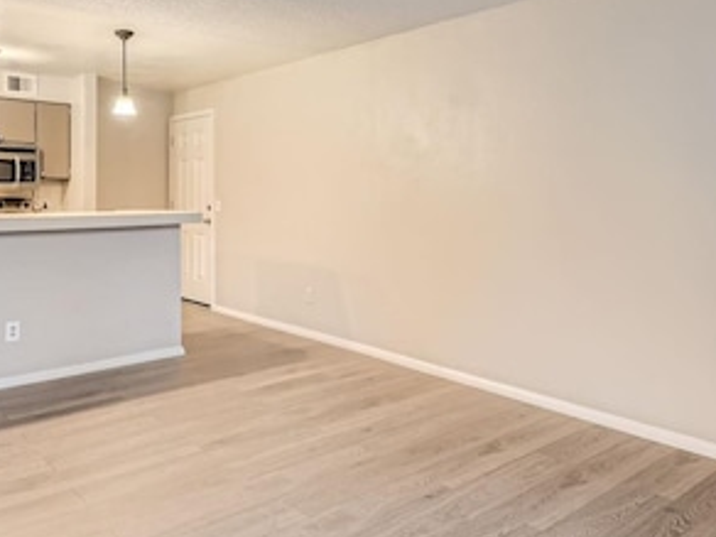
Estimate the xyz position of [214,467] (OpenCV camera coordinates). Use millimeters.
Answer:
(-644, 862, 2881)

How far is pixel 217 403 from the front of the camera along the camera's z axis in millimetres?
3674

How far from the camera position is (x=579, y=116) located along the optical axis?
11.4 ft

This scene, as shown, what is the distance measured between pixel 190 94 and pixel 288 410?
422 cm

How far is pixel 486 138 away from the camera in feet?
12.8

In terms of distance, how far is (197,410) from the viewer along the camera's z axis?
3.55 m

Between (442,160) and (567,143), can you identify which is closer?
(567,143)

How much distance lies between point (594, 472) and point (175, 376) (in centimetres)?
253

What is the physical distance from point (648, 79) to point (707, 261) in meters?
0.92

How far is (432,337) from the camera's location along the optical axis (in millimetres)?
4382

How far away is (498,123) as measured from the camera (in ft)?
12.6

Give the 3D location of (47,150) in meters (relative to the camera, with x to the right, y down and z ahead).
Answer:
(-3.01, -1.15, 5.95)

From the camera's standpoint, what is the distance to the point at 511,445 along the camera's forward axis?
3.25 meters

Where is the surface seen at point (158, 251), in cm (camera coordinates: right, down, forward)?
(-145, -14, 455)

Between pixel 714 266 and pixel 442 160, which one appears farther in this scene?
pixel 442 160

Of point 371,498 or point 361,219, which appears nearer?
point 371,498

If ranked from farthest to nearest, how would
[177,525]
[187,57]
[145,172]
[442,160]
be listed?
1. [145,172]
2. [187,57]
3. [442,160]
4. [177,525]

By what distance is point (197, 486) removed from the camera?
2695 mm

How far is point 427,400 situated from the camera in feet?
12.7

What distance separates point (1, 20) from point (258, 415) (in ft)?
10.1

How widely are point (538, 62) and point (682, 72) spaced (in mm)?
781

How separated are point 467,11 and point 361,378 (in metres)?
2.40

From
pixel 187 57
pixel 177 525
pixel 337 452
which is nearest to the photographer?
pixel 177 525
